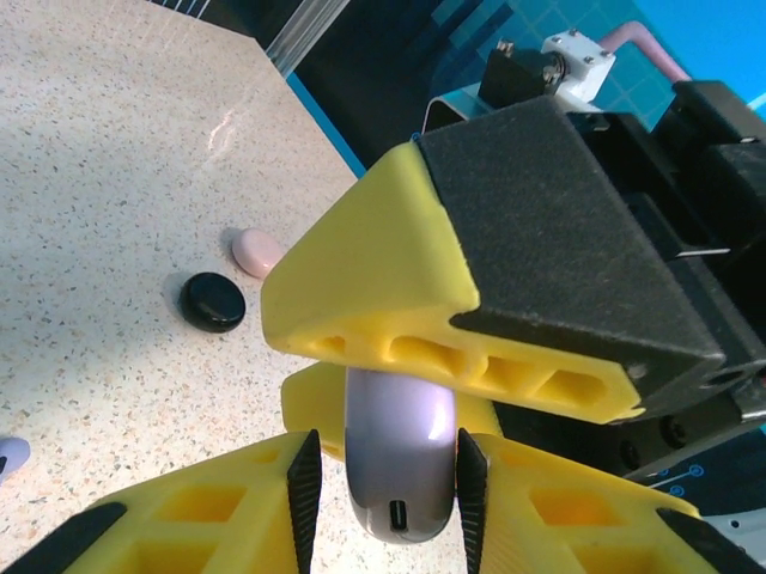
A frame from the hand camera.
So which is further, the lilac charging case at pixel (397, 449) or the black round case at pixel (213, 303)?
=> the black round case
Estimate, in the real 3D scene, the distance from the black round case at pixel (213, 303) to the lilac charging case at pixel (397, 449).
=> approx. 281 millimetres
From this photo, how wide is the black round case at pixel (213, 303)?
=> approx. 48 millimetres
